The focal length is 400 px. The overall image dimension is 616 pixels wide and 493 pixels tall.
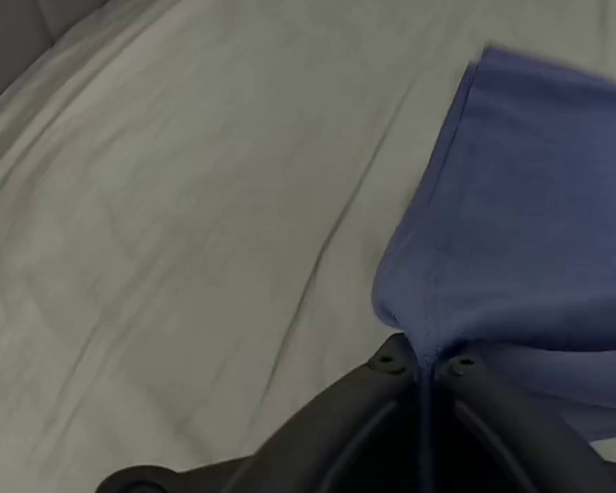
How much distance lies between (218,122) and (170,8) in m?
0.285

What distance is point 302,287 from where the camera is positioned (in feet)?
0.841

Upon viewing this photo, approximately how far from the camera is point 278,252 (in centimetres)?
27.1

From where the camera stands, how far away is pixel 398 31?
0.383m

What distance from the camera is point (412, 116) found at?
314 mm

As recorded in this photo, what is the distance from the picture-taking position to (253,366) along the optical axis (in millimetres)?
237

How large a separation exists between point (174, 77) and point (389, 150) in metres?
0.248

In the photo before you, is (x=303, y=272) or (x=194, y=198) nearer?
(x=303, y=272)

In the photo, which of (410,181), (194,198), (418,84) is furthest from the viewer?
(418,84)

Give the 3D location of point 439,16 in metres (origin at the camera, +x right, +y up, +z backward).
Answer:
(0.141, 0.264, -0.393)

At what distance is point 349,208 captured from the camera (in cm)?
27.9

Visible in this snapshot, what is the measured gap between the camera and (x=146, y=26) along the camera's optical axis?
0.469m

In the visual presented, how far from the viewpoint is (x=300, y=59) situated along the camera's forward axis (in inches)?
14.83

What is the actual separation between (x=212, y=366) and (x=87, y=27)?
0.554 meters

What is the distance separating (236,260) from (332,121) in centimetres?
14.1

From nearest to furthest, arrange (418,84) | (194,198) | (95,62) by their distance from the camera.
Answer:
(194,198) → (418,84) → (95,62)

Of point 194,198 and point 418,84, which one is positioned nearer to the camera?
point 194,198

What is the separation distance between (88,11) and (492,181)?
2.177 ft

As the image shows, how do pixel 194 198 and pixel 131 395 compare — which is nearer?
pixel 131 395

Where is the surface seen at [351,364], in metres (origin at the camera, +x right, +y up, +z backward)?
(0.022, -0.067, -0.226)

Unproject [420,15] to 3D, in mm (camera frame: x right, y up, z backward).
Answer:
(120, 265, -398)

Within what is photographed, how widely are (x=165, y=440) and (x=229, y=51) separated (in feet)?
1.200

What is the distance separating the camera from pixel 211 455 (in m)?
0.214
